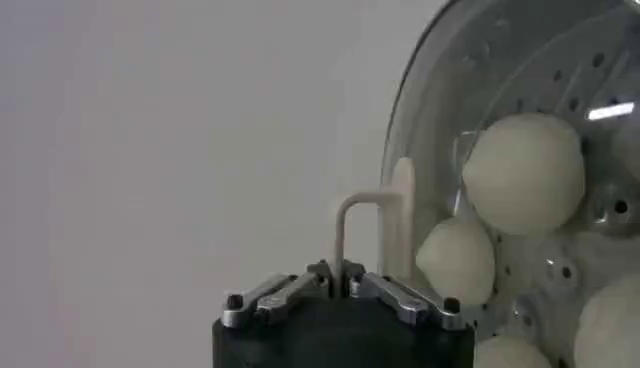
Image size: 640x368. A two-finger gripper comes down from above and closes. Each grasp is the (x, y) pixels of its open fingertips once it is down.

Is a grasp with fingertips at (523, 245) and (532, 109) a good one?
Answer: Yes

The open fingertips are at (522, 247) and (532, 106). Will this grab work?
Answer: Yes

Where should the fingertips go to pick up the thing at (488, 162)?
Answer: [[522, 111], [532, 247]]

